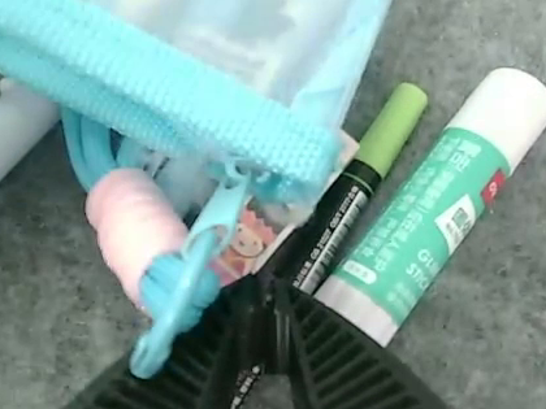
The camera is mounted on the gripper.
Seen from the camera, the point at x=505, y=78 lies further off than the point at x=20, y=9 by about 46 mm.
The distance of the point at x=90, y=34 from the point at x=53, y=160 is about 49 mm.
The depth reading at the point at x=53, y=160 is 139 mm.
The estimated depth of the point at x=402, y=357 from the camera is 143 mm.
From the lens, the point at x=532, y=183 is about 155 mm away.
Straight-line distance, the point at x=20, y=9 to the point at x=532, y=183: 127 mm.
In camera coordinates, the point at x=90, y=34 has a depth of 98 mm.
